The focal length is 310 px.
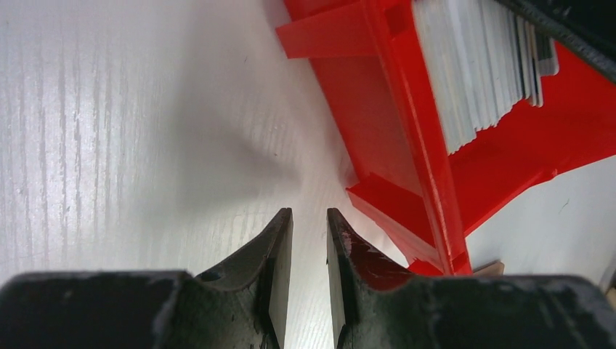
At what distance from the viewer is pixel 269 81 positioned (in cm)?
14.6

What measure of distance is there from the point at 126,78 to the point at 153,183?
0.045 meters

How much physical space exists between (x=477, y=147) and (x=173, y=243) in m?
0.195

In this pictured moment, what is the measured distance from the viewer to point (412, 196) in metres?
0.133

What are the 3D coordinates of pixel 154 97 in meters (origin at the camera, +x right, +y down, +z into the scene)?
(-0.065, -0.032, 0.128)

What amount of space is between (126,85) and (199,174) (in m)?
0.047

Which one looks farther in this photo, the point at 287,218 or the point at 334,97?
the point at 334,97

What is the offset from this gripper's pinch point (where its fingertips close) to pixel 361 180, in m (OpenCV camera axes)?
(0.029, -0.016, 0.029)

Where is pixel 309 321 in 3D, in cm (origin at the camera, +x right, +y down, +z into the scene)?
(-0.3, 9.4, 20.1)

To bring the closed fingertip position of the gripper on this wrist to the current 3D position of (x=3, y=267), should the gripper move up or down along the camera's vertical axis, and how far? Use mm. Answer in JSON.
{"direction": "down", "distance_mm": 18}

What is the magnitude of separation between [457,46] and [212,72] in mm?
96

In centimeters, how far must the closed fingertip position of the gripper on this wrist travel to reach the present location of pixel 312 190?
2.6

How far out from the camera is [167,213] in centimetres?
14.4

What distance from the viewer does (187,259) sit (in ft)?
0.509

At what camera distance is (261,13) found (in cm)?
13.6

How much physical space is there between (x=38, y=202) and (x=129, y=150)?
3.9cm

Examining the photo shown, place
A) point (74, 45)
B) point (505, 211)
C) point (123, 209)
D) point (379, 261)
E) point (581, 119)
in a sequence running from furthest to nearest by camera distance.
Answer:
point (505, 211)
point (581, 119)
point (123, 209)
point (74, 45)
point (379, 261)

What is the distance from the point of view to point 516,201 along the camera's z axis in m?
0.259

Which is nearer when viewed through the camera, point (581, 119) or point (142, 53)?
point (142, 53)

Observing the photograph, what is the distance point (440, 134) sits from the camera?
94 mm

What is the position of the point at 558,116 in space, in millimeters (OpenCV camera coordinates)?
(132, -32, 166)

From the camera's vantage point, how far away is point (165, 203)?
0.467 feet

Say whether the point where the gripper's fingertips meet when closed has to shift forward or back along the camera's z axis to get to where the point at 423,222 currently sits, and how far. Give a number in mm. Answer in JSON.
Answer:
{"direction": "back", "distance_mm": 24}

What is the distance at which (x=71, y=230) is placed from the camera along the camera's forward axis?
0.130 metres

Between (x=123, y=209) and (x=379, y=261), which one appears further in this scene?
(x=123, y=209)

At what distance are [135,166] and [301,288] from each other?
0.379 ft

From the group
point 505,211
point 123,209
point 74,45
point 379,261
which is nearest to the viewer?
point 379,261
